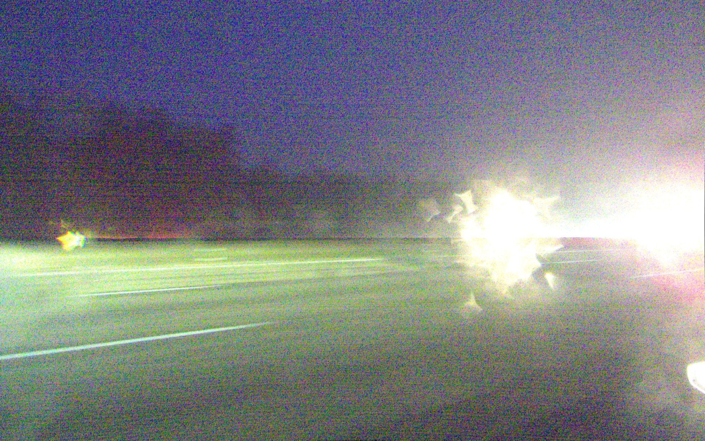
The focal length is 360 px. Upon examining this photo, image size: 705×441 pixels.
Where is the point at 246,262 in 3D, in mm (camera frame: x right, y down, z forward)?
(-3792, 1321, 12573)

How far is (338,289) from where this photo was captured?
26.6 feet

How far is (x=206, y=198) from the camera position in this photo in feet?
146

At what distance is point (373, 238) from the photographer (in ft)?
55.4

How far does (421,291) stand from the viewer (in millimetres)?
8175

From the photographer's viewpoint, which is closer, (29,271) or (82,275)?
(82,275)

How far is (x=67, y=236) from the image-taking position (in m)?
13.4

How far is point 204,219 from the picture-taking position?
4734 cm

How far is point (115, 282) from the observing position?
848cm

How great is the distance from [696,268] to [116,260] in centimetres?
2004

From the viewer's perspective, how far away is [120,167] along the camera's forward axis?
38.9 metres

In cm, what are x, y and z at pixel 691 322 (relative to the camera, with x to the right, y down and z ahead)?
(545, 155, 586)

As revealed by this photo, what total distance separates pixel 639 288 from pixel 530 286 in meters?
2.61

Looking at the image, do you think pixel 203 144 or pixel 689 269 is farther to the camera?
pixel 203 144

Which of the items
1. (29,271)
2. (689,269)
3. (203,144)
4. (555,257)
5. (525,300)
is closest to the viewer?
(525,300)

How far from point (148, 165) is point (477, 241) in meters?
36.5

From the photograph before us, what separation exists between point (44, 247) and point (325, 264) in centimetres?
854

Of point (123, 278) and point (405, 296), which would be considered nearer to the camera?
point (405, 296)

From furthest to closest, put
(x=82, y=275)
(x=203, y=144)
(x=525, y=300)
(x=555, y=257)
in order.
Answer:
(x=203, y=144), (x=555, y=257), (x=82, y=275), (x=525, y=300)

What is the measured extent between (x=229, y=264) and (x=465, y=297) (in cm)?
785

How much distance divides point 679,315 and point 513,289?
9.71 ft

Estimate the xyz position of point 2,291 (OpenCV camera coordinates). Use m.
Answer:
(-6.80, 1.26, 6.98)

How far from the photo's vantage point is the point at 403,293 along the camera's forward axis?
7658 mm
